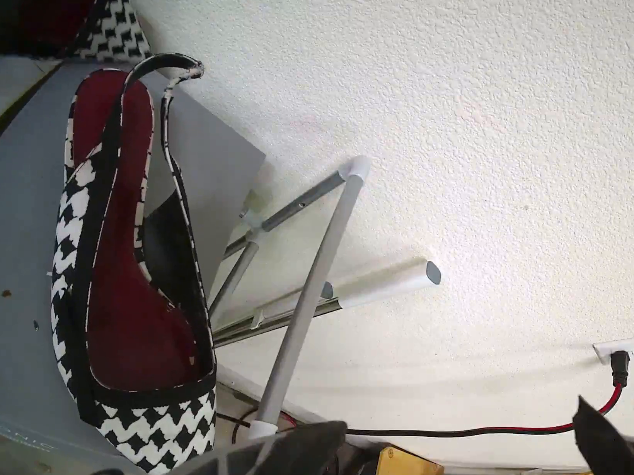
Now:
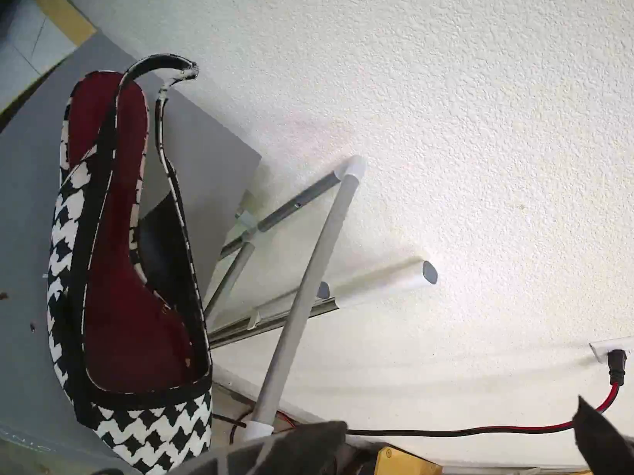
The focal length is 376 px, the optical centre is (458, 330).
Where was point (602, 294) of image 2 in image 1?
[605, 295]
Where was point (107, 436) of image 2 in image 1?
[110, 435]
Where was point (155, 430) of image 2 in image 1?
[159, 429]
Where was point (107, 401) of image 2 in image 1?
[111, 399]
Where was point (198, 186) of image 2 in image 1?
[203, 185]
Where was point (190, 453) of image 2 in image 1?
[194, 452]
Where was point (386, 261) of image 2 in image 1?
[390, 261]
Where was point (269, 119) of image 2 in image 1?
[274, 118]
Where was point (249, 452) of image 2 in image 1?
on the gripper
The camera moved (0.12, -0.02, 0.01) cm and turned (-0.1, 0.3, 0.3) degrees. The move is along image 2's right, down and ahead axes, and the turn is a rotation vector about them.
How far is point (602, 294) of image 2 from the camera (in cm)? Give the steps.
In image 1: (605, 295)
Lens distortion: small
Without the rotation = (605, 295) rotated by (0.1, -0.3, -0.3) degrees = (603, 294)
Disparity in x = 603 - 602 = 1 px, too small to triangulate
Depth ≈ 49.4 cm
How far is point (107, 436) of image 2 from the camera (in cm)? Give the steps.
In image 1: (110, 435)
Lens distortion: too large to triangulate
Depth ≈ 16.6 cm
